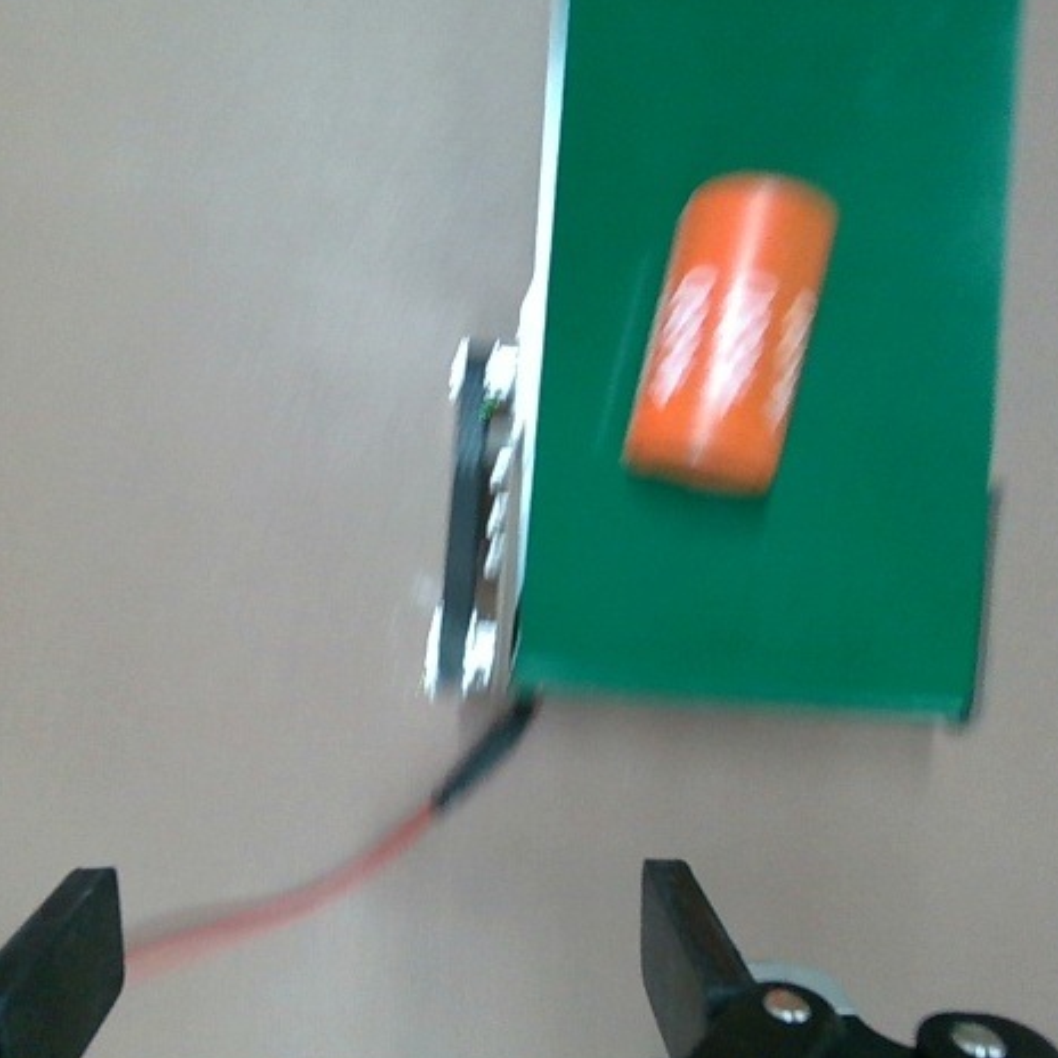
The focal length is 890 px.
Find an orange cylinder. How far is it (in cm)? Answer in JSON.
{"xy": [751, 242], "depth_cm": 26.2}
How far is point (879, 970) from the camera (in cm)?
34.9
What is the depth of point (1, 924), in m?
0.37
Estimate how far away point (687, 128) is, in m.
0.29
